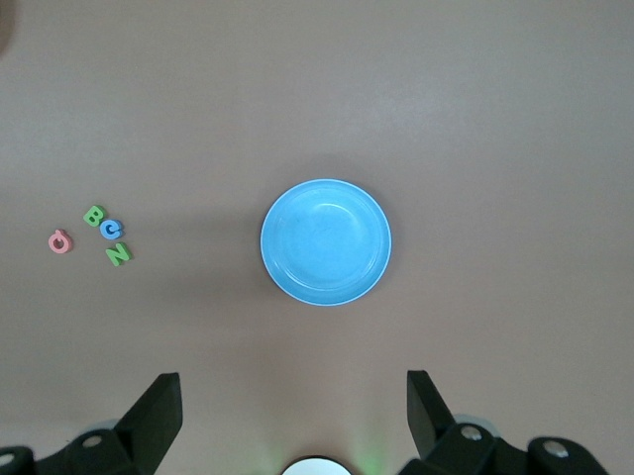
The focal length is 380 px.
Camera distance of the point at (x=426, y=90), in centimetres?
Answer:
Around 55.5 cm.
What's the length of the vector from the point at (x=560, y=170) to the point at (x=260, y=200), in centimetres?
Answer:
Around 45.7 cm.
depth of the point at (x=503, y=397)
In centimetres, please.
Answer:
Around 65.5 cm.
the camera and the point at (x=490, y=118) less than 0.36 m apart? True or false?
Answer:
False.
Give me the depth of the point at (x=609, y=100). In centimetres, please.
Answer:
Around 54.8 cm.
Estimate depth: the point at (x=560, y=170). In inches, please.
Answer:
Around 22.5 in.
